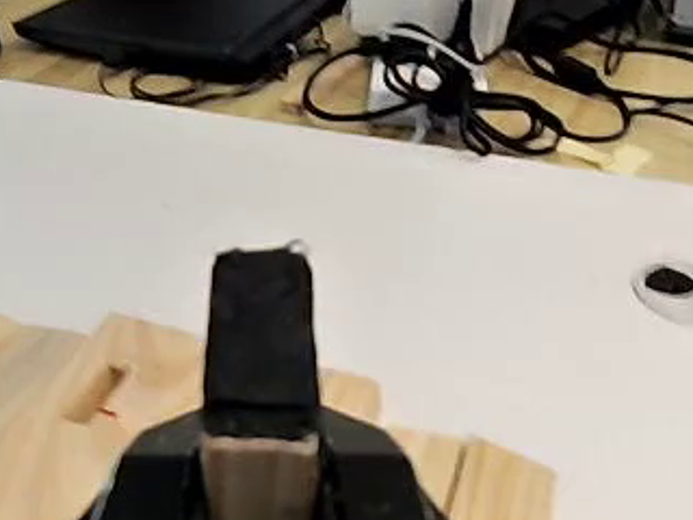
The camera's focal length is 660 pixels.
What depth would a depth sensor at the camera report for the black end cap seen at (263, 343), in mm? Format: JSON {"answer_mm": 78}
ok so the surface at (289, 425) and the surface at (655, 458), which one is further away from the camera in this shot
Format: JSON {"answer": "surface at (655, 458)"}
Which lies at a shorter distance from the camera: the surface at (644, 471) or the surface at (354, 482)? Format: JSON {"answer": "surface at (354, 482)"}
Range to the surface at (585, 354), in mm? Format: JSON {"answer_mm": 340}
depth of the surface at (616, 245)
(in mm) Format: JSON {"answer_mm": 417}
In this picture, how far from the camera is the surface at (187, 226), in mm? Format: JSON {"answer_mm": 411}
